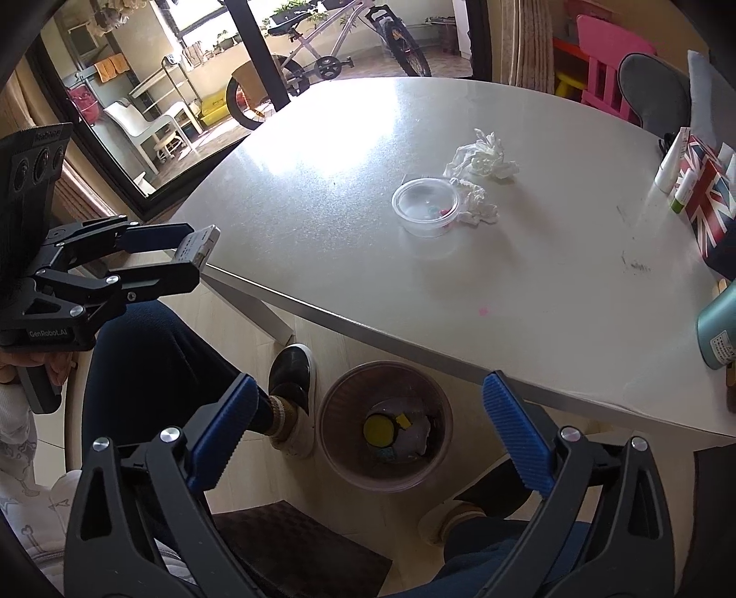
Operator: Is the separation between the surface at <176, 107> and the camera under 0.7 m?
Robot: Nope
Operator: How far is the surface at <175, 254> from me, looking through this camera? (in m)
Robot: 0.157 m, roughly.
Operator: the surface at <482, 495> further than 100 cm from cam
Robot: Nope
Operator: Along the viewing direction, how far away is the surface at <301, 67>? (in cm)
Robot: 115.7 cm or so.
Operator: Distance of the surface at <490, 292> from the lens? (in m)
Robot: Roughly 0.204 m.
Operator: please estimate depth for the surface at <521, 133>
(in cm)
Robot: The camera is 29.7 cm from the surface at <521, 133>.
